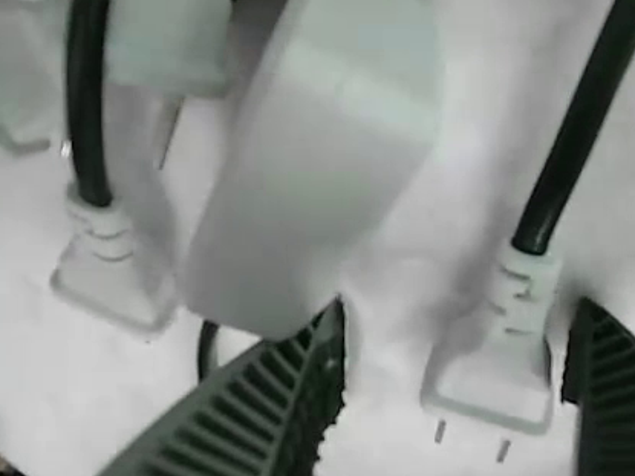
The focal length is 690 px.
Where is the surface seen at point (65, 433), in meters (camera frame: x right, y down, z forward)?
(-0.068, 0.053, 0.199)

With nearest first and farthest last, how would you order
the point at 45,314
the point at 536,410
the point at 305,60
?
the point at 305,60 → the point at 536,410 → the point at 45,314

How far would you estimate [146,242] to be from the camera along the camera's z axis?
0.451 feet

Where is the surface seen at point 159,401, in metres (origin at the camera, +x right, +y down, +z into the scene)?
(-0.038, 0.039, 0.175)

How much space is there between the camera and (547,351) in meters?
0.111

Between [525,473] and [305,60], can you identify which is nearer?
[305,60]

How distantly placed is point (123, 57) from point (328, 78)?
0.118ft

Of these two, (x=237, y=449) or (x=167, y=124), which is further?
(x=167, y=124)

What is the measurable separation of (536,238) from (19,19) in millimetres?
87

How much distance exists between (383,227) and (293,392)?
33 millimetres

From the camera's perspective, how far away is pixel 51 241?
0.154 m

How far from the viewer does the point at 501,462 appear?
14.2 centimetres

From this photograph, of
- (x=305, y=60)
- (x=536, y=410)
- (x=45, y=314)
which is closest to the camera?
(x=305, y=60)

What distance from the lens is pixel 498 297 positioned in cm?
10.5

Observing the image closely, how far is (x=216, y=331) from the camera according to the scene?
15.1 centimetres

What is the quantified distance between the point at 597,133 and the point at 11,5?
0.301 feet

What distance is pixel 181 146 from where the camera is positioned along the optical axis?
0.126 metres

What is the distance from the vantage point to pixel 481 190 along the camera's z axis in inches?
4.21

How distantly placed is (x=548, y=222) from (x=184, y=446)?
2.26 inches

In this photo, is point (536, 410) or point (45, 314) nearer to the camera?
point (536, 410)

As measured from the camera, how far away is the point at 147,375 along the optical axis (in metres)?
0.170

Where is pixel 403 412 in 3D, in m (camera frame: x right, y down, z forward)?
(0.018, 0.036, 0.144)

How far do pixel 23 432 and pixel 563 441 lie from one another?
0.493ft
